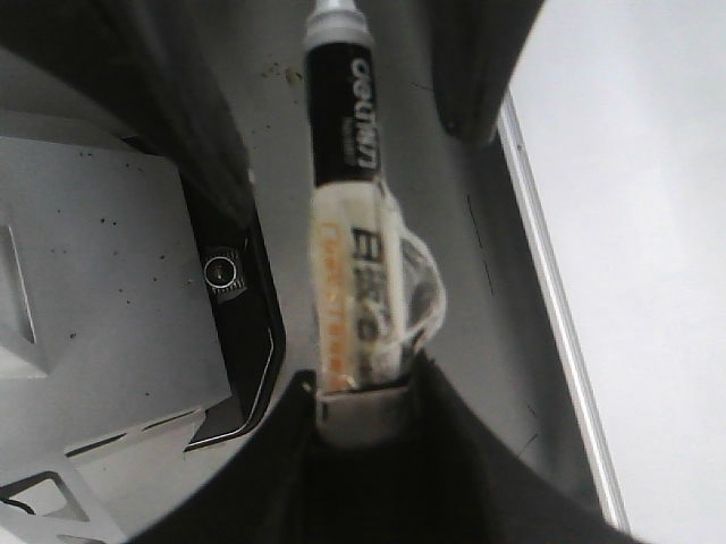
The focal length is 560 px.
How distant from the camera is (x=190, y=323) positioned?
2.548 ft

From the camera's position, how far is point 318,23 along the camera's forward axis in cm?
12.5

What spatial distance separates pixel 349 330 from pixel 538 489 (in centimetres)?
5.4

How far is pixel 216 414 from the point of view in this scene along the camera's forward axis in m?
0.895

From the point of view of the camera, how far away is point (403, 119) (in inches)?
42.76

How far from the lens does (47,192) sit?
1.858 ft

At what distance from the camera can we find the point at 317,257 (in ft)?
0.399

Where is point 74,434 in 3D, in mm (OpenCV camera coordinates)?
(-270, 166, 533)

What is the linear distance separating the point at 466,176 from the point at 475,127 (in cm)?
97.3

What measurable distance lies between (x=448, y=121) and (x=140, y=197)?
0.661 meters

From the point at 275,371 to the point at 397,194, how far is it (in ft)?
1.317

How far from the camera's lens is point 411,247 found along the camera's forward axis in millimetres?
132

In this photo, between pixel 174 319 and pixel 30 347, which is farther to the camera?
pixel 174 319

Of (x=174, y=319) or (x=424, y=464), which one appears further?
(x=174, y=319)

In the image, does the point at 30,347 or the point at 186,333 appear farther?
the point at 186,333

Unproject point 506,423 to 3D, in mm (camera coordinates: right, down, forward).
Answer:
(276, 309, 1054)

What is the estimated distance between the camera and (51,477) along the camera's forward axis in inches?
18.83

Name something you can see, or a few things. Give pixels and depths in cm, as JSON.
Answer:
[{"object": "black marker", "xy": [346, 135], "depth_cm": 12.2}]
